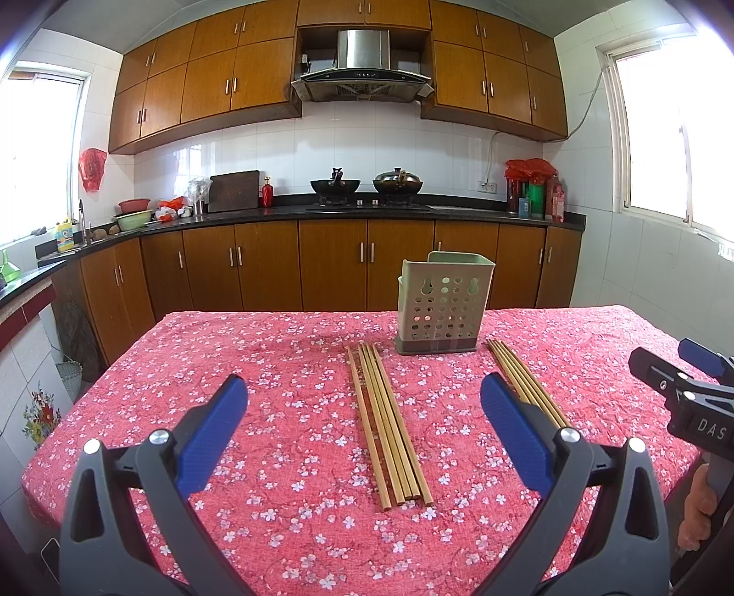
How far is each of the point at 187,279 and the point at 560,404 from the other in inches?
74.57

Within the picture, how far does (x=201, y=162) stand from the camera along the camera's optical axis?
5.895 ft

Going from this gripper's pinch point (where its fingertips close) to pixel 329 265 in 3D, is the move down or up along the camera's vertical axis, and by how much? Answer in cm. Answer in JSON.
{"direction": "up", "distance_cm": 22.4}

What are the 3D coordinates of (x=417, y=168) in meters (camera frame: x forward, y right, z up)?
(1.924, 0.385, 0.975)

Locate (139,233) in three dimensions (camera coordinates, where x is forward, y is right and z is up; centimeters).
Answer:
(140.3, -151.7, 44.2)

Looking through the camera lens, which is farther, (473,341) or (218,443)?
(473,341)

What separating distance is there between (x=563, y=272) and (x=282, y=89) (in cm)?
225.5

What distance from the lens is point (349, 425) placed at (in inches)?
10.93

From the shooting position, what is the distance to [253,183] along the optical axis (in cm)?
183.4

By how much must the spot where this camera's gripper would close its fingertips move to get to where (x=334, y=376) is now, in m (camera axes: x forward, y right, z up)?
(0.230, -0.041, -0.066)

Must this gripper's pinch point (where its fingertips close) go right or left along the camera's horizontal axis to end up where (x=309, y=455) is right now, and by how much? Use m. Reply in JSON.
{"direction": "left", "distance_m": 0.054}

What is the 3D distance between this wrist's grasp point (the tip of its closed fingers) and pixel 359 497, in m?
0.146

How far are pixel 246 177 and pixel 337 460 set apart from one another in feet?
6.853

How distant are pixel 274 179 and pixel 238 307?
3.243 feet

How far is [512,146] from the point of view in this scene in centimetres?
186.4

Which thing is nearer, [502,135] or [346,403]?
[346,403]

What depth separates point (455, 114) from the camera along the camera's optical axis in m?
1.598

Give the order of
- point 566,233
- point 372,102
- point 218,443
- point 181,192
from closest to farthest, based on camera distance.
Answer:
1. point 218,443
2. point 566,233
3. point 372,102
4. point 181,192

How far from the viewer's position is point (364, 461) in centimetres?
23.2

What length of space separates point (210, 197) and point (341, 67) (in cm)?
134.2

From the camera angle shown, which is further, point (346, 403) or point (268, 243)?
point (268, 243)

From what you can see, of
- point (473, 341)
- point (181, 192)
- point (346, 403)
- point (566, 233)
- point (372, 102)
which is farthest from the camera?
point (181, 192)

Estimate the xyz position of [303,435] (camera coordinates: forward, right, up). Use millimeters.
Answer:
(261, -64, -140)

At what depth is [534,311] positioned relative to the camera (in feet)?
1.866

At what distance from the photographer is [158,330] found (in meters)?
0.430

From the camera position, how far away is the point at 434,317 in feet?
1.297

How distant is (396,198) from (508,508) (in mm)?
1725
